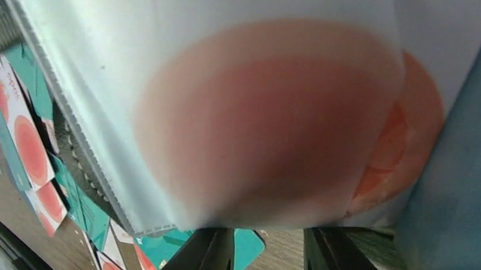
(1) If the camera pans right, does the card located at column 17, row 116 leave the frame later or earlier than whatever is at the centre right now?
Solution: earlier
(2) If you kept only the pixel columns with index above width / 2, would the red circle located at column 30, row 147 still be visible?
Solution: no
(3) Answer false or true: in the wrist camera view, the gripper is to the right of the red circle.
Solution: true
